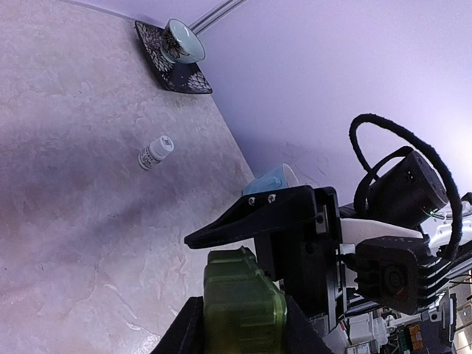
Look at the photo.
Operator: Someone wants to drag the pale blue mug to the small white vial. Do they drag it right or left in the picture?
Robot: left
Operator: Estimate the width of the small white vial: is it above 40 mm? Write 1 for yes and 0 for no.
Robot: 0
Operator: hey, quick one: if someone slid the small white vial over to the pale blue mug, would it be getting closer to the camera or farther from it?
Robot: farther
